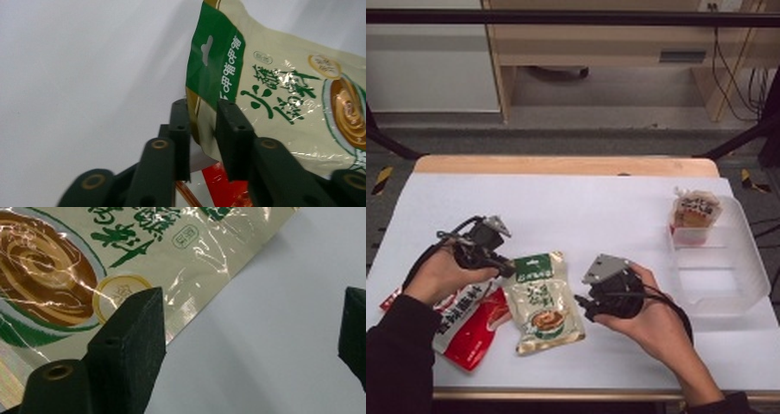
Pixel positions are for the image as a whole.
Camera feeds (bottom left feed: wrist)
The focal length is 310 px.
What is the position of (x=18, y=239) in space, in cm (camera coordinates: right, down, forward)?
(-7.0, -3.1, 14.4)

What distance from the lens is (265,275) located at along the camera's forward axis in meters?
0.180

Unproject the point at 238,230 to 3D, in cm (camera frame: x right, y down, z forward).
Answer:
(3.2, -4.6, 17.3)

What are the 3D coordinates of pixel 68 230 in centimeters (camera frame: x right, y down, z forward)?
(-5.2, -3.7, 15.1)

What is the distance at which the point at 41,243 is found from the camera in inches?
5.75

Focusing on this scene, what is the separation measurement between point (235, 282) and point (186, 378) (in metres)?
0.060

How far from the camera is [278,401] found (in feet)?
0.502

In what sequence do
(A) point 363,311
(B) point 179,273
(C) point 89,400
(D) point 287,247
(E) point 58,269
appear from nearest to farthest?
1. (C) point 89,400
2. (A) point 363,311
3. (E) point 58,269
4. (B) point 179,273
5. (D) point 287,247

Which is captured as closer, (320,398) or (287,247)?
(320,398)

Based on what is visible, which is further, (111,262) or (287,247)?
(287,247)

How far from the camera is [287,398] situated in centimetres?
15.4

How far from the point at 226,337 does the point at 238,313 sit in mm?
15

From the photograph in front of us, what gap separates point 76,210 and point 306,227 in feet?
0.457

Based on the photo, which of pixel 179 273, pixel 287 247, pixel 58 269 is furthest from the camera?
pixel 287 247

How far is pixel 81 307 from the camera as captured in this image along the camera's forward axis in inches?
5.76

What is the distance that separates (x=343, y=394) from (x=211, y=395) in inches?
2.80

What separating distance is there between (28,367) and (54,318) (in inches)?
0.91

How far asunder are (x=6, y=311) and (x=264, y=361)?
12.0cm

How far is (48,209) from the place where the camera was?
152 mm

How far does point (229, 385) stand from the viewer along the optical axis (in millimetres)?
153

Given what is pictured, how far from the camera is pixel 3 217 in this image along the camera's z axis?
0.144m

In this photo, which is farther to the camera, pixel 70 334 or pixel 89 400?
pixel 70 334

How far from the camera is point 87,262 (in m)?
0.149
